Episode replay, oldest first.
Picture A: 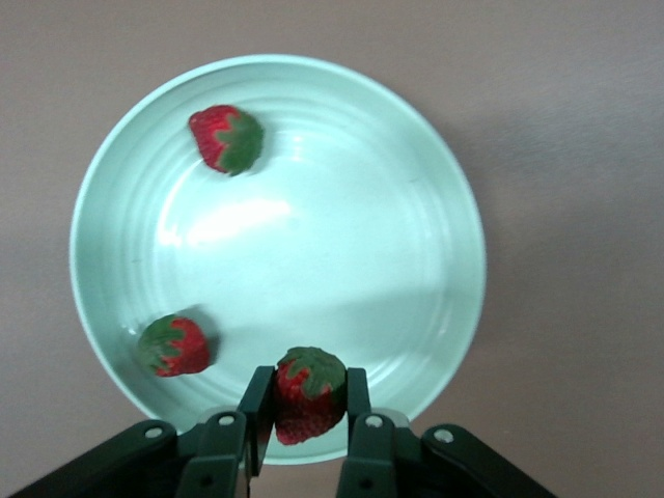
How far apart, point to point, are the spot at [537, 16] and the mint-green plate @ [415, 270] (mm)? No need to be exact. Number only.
137
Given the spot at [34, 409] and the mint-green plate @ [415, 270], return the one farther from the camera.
spot at [34, 409]
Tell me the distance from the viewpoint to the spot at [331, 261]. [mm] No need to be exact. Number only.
210
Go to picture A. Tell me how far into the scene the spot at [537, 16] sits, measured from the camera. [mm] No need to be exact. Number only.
193
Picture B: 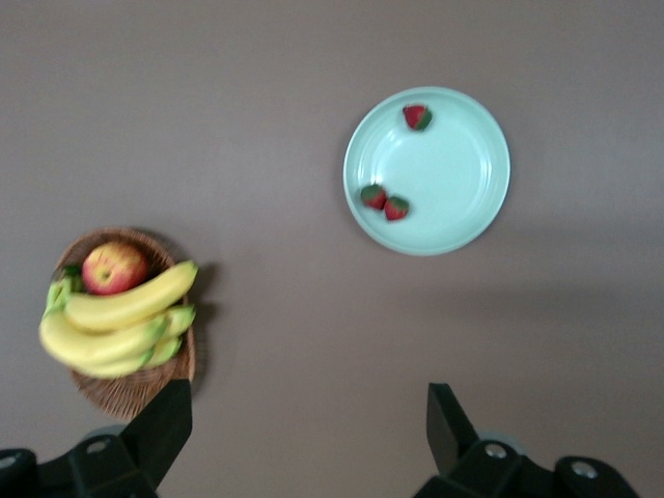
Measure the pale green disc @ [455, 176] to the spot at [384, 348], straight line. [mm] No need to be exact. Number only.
244
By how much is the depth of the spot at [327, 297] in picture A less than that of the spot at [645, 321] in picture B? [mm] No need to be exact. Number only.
285
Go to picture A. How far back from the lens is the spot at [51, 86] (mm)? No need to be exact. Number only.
208
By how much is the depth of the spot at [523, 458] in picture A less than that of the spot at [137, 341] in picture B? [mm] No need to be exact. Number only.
260
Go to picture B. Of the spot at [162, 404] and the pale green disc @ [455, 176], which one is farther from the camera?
pale green disc @ [455, 176]
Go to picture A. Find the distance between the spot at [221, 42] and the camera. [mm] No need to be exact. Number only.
201
